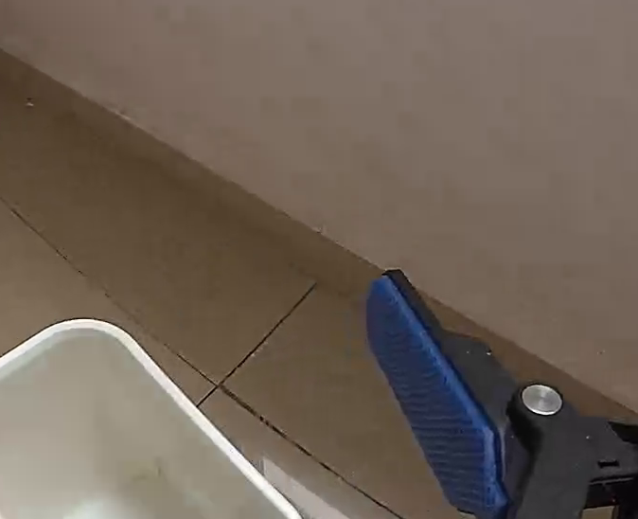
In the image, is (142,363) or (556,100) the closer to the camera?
(142,363)

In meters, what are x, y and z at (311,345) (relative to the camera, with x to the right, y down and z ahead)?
(-0.005, 0.092, 0.629)

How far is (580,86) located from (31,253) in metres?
0.641

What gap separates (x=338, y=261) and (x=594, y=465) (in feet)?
1.815

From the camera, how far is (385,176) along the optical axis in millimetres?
500

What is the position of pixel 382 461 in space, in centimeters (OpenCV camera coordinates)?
(7.2, 20.1, 55.8)

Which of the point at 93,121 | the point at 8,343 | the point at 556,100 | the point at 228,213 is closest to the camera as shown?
the point at 556,100

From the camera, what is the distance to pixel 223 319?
642 millimetres

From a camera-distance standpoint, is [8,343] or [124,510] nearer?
[124,510]

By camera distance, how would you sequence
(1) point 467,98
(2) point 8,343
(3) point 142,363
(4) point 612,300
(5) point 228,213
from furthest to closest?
(5) point 228,213
(2) point 8,343
(4) point 612,300
(1) point 467,98
(3) point 142,363

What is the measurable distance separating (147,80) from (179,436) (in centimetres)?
43.0

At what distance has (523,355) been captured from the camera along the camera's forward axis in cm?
53.6

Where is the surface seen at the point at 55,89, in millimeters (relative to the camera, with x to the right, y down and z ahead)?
(-385, -245, 767)

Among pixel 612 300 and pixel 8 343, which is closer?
pixel 612 300

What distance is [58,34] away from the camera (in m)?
0.667

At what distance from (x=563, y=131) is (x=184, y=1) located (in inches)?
14.02

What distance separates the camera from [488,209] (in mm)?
455

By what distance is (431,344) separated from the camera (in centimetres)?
9.5

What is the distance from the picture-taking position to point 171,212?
2.369ft

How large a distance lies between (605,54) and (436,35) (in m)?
0.121

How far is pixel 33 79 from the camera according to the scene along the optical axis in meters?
0.789

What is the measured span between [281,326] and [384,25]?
1.160ft

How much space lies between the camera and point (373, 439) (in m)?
0.570
